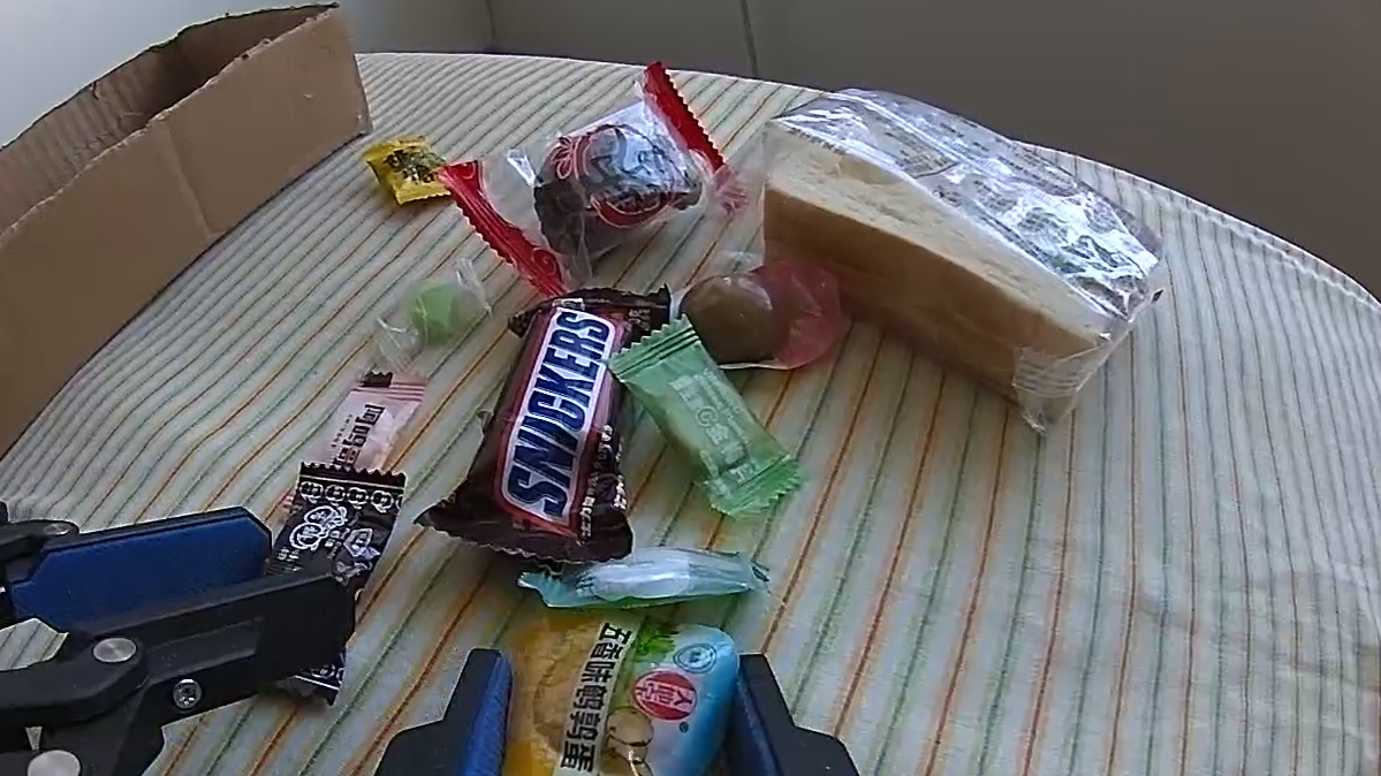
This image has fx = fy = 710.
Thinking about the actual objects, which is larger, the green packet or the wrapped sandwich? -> wrapped sandwich
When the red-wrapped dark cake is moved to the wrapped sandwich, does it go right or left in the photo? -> right
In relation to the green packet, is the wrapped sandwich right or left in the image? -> right
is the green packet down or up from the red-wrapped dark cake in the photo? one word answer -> down
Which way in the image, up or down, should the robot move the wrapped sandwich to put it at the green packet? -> down
